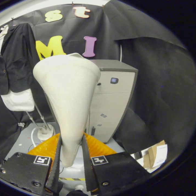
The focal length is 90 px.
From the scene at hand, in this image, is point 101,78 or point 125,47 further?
point 125,47

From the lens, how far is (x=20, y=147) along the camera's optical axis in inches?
23.59

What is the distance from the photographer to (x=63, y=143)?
0.111m

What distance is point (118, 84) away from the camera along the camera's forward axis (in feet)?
1.603

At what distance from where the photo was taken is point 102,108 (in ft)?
1.910

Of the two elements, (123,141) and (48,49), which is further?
(123,141)

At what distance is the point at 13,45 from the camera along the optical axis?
241 mm

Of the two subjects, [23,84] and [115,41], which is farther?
[115,41]

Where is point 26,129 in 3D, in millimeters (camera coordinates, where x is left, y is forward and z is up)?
(1074, 937, -598)

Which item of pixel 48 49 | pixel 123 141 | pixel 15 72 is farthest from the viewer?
pixel 123 141

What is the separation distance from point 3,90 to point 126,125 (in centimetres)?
123.7

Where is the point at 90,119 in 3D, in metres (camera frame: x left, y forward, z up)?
(0.050, 0.627, -0.177)

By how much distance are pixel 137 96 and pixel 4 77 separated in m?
1.101

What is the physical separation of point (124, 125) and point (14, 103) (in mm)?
1119

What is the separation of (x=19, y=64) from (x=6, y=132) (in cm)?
131.7

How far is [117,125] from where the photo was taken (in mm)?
737

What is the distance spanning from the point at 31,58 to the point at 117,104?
0.678 m

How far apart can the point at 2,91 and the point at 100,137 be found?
1018 mm

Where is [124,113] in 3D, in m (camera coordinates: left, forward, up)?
(-0.204, 0.641, -0.127)

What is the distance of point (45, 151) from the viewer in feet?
0.223

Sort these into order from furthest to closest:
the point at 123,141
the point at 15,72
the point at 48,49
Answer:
the point at 123,141 > the point at 48,49 > the point at 15,72

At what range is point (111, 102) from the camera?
1.837 ft

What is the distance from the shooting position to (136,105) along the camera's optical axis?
0.835 meters
